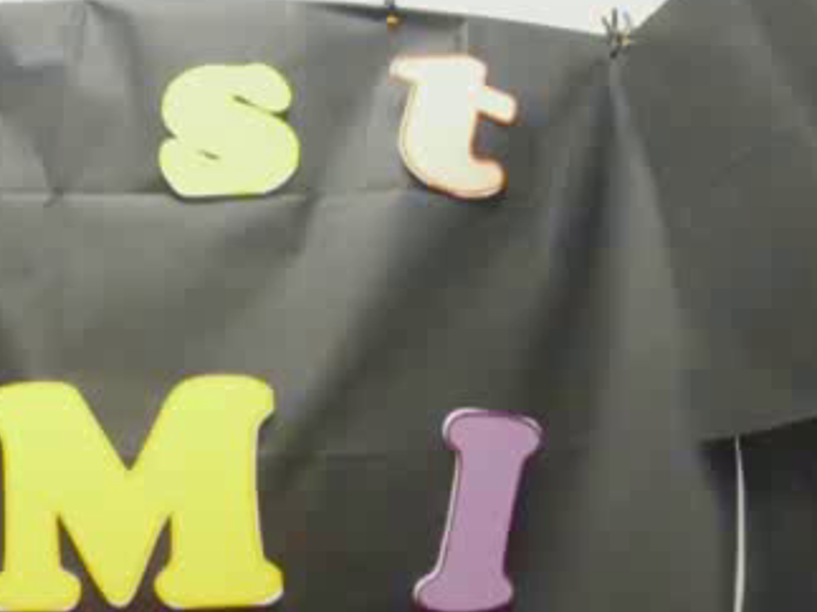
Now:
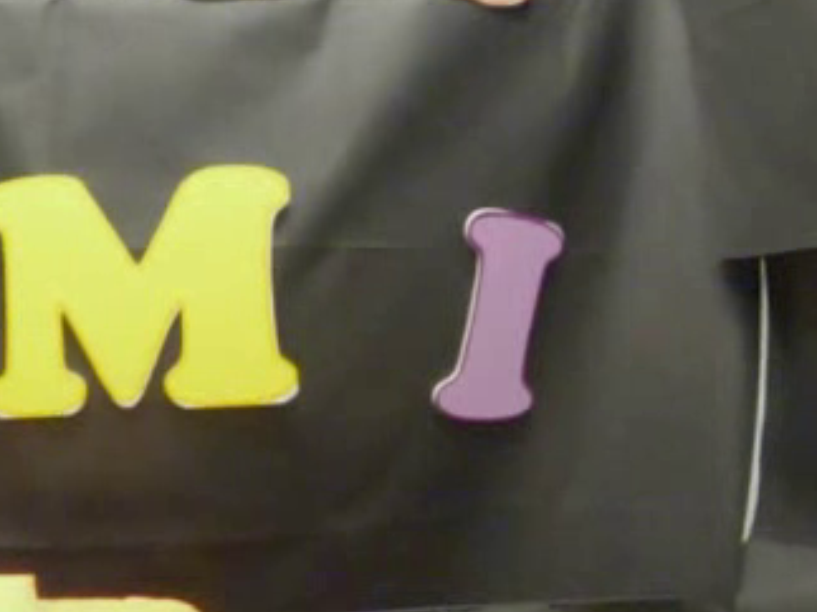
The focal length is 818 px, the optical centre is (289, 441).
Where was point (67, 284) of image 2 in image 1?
[62, 489]
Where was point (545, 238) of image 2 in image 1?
[522, 435]
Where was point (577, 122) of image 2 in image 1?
[554, 312]
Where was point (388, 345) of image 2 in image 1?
[370, 546]
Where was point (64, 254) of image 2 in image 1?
[60, 460]
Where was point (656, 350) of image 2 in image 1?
[634, 534]
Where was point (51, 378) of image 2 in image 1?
[47, 576]
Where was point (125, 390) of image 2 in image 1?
[117, 591]
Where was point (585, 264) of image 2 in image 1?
[562, 457]
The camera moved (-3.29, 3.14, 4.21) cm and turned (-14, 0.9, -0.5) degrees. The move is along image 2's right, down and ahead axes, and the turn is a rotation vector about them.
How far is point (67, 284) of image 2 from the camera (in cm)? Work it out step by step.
In image 1: (62, 489)
Lens distortion: too large to triangulate
Depth by eye: about 90.4 cm
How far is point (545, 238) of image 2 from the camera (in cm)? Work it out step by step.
In image 1: (522, 435)
Lens distortion: too large to triangulate
Depth by eye: about 94.7 cm
